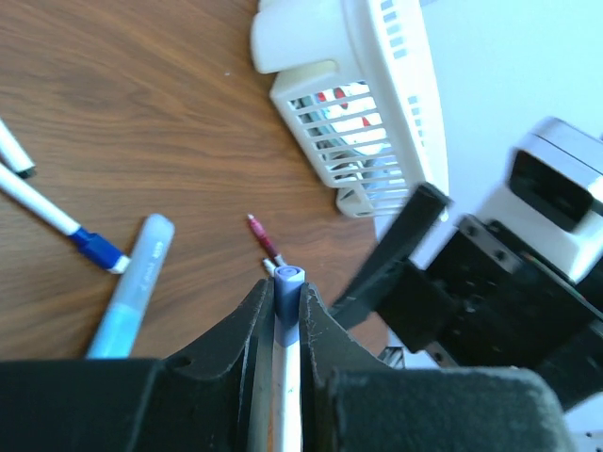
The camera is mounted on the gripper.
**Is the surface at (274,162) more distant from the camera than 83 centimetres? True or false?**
false

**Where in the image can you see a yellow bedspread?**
no yellow bedspread in this image

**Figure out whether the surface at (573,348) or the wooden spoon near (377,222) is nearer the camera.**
can't see any wooden spoon

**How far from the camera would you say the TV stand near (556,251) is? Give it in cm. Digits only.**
not in the image

